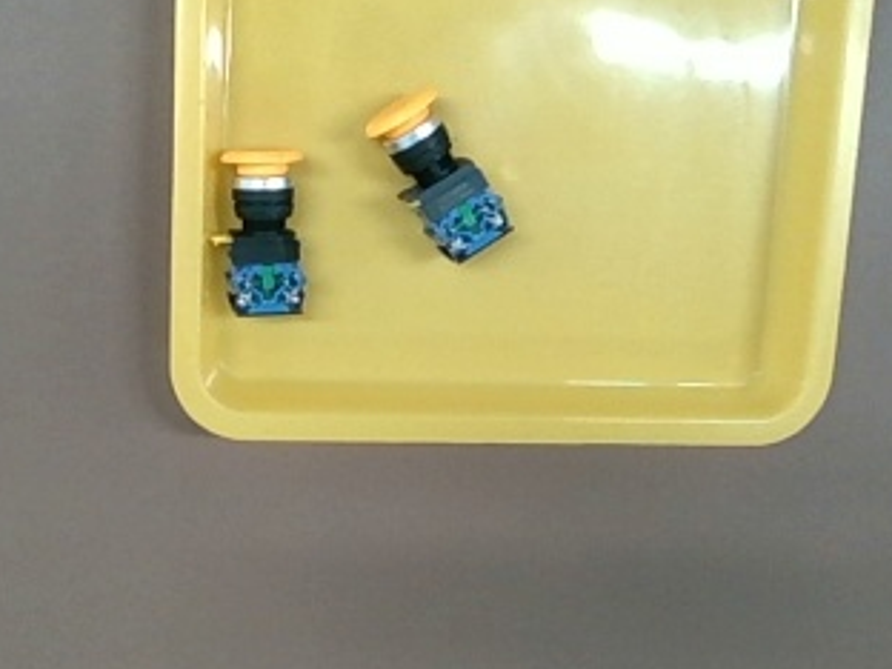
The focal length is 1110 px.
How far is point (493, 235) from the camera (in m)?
0.534
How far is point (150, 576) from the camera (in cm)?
57.4
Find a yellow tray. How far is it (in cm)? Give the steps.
Position in the image: (641, 58)
Opposite edges: (176, 151), (853, 169)
Span in pixels = sqrt((853 - 176)**2 + (169 - 151)**2) = 677 px
True span ~ 33.5 cm
Depth = focal length * true span / span in pixels = 1110 * 33.5 / 677 = 54.9 cm
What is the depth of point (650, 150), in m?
0.560
